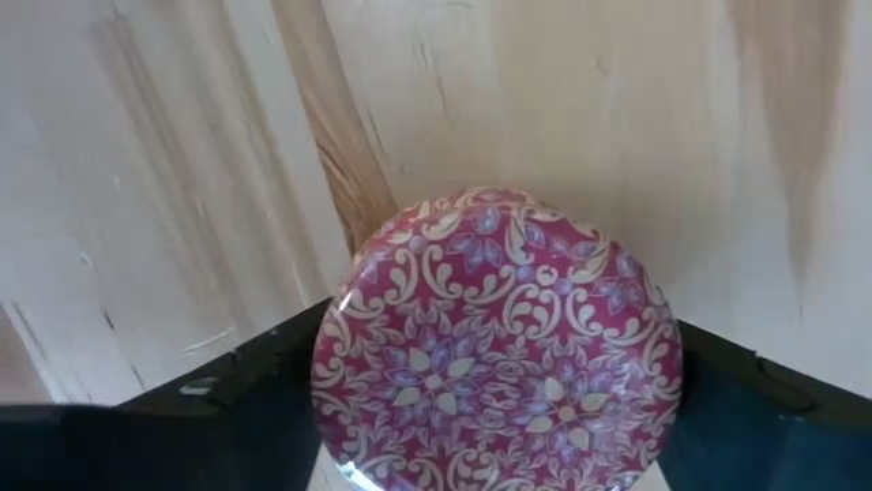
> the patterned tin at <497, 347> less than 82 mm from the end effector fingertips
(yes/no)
yes
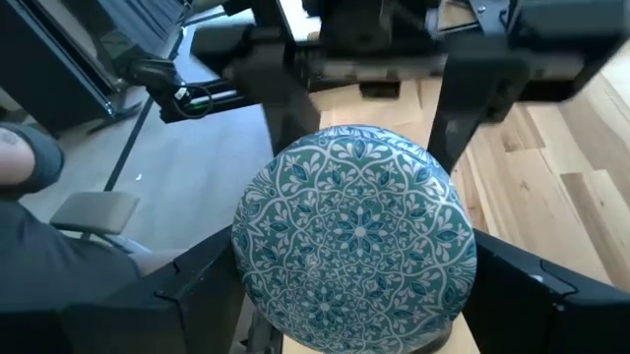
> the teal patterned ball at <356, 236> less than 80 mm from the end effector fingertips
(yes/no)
yes
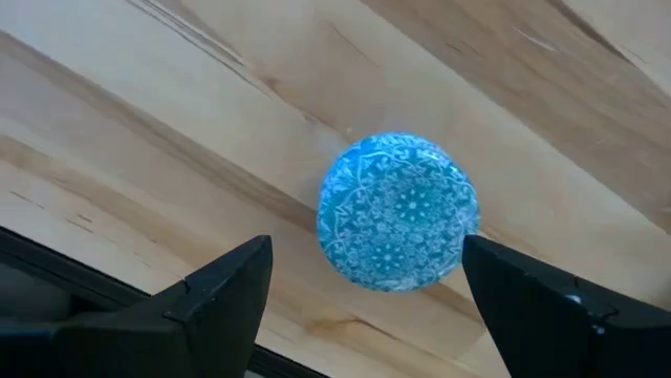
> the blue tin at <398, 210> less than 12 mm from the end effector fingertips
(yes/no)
no
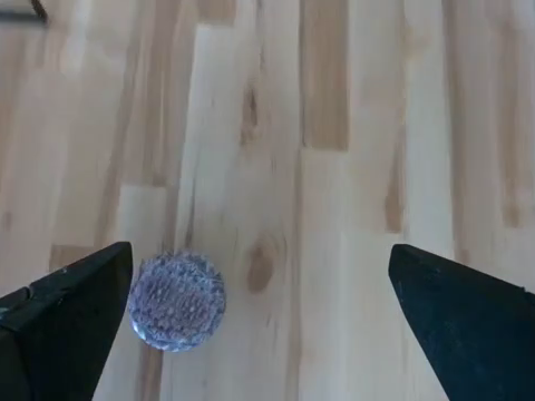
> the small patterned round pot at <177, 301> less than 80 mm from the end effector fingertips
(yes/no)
no
